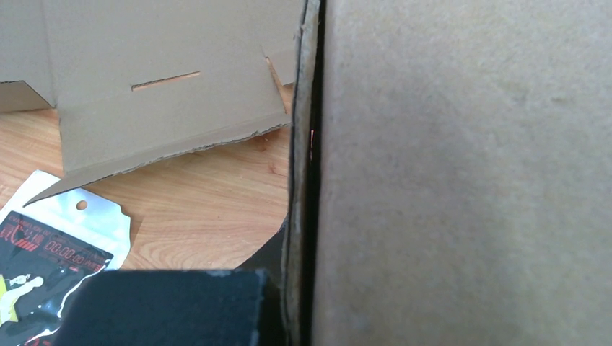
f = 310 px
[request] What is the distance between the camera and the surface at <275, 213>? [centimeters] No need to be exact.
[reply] 24 centimeters
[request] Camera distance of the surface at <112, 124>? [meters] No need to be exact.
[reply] 0.25 meters
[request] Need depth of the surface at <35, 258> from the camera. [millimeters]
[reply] 217 millimeters
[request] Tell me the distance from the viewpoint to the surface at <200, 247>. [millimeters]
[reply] 232 millimeters
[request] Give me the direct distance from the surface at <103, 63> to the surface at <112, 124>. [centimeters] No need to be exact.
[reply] 6 centimeters
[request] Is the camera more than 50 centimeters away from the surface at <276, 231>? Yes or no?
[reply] no
